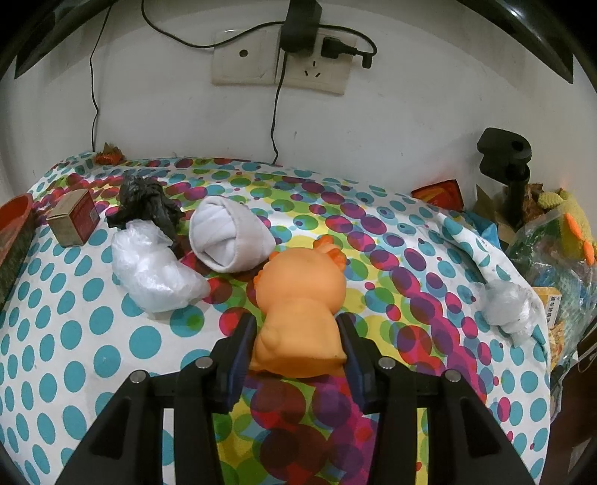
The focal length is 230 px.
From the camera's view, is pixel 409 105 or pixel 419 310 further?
pixel 409 105

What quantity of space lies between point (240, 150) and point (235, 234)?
0.689 feet

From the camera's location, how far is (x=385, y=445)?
0.04 metres

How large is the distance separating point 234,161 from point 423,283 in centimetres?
27.7

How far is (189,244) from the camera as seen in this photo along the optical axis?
0.18 meters

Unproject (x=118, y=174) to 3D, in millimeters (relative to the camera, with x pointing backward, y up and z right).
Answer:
(-262, 130, -274)

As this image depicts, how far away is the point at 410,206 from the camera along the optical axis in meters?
0.28

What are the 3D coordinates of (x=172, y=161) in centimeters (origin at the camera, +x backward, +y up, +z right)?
(-29.2, 14.7, -18.7)

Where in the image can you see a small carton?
(73, 216)

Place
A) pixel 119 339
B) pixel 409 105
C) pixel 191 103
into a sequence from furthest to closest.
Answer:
1. pixel 191 103
2. pixel 409 105
3. pixel 119 339

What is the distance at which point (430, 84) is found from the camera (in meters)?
0.19

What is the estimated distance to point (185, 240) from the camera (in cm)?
18.5

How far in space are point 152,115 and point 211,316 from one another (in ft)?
1.08

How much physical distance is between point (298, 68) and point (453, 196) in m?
0.28

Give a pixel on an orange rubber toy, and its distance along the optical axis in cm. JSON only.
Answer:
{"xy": [299, 299], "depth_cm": 10.6}

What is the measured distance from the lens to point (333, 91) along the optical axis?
22.2cm

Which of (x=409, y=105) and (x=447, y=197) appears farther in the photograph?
(x=447, y=197)

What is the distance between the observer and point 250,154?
0.30 m

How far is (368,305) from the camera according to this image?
0.534ft

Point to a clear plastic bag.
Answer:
[157,272]

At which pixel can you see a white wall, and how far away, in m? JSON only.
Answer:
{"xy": [392, 112], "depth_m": 0.228}
